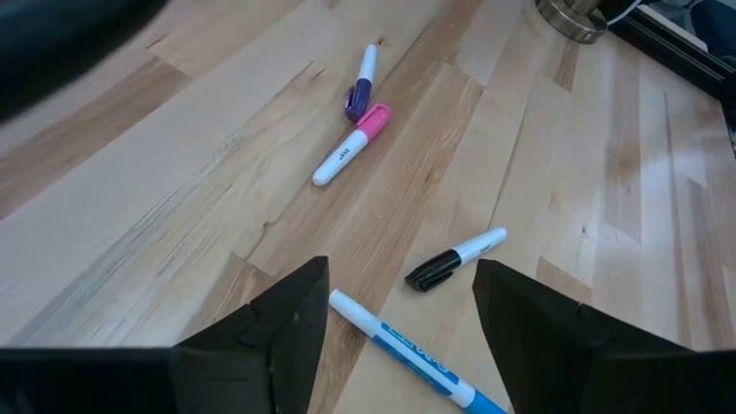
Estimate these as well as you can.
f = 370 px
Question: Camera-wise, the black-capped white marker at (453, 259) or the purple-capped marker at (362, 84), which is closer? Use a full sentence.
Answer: Out of the black-capped white marker at (453, 259) and the purple-capped marker at (362, 84), closest to the camera is the black-capped white marker.

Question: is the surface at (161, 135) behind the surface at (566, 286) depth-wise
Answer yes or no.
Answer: no

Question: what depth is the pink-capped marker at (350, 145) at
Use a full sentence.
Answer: The pink-capped marker at (350, 145) lies at roughly 0.243m from the camera.

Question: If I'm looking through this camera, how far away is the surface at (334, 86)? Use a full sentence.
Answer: The z-distance from the camera to the surface at (334, 86) is 0.281m.

